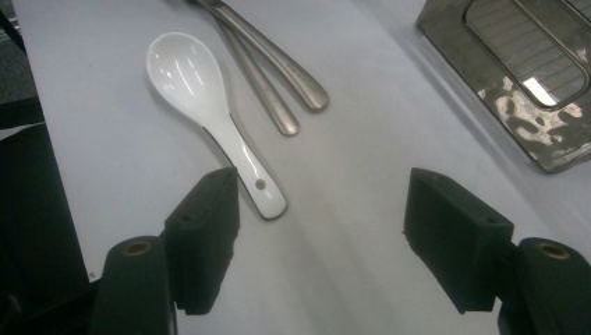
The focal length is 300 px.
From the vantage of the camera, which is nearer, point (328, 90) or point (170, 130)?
point (170, 130)

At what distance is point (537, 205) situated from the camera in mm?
190

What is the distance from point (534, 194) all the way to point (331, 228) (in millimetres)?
136

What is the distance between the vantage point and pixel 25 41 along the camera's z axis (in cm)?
21.1

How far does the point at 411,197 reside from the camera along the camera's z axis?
3.64 inches

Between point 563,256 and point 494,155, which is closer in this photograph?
point 563,256

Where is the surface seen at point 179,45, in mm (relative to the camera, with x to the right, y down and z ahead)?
(-77, -81, 201)

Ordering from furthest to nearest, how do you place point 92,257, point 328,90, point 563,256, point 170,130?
point 328,90 → point 170,130 → point 92,257 → point 563,256

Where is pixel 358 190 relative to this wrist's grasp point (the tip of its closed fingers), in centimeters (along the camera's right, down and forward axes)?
(3.0, 0.7, 7.4)

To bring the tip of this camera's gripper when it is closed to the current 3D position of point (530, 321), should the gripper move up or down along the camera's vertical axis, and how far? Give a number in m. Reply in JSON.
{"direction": "down", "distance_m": 0.020}

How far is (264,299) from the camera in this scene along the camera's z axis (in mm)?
159

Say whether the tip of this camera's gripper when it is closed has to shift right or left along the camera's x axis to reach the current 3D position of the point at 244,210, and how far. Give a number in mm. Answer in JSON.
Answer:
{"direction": "left", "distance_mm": 38}

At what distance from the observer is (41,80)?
200 mm

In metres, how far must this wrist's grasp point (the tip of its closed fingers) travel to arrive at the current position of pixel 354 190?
0.079

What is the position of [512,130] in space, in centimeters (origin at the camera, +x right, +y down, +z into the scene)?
(14.6, -2.5, 20.3)

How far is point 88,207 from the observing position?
0.170 m

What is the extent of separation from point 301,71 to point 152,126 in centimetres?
10.6

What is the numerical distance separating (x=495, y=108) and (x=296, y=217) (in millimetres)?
157

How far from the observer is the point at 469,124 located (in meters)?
0.210

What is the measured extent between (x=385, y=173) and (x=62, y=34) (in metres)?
0.246

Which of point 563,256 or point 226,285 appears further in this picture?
point 226,285

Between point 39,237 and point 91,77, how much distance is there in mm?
107

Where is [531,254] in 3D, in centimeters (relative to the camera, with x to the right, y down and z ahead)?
(4.9, 1.8, 6.2)

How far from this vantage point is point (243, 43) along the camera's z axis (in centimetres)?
22.3

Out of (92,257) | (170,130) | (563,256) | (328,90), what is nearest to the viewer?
(563,256)

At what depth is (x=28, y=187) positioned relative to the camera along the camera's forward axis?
181mm
